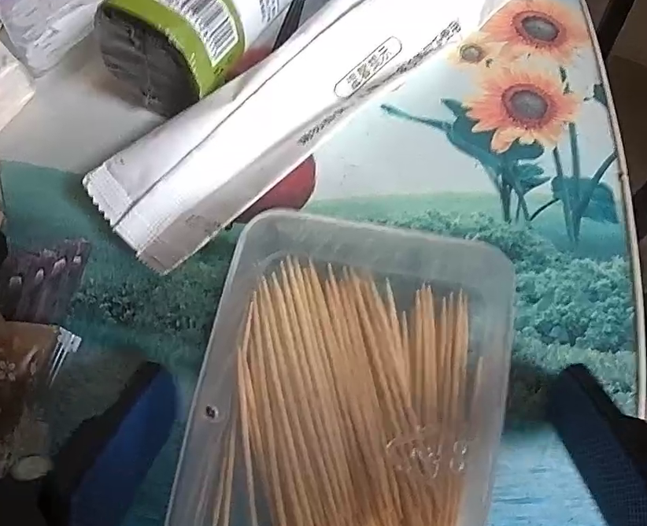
Please determine whether the spot at pixel <360, 487> is closer to the camera than the spot at pixel <93, 286>. (yes/no) Answer: yes
How far would I have to move to get from the spot at pixel <361, 473> to the spot at pixel <93, 286> in a straight line (centimeters)? Number only. Answer: 9.3
In terms of depth, which comes first from the camera: the spot at pixel <268, 415> or the spot at pixel <430, 166>? Answer: spot at pixel <268, 415>
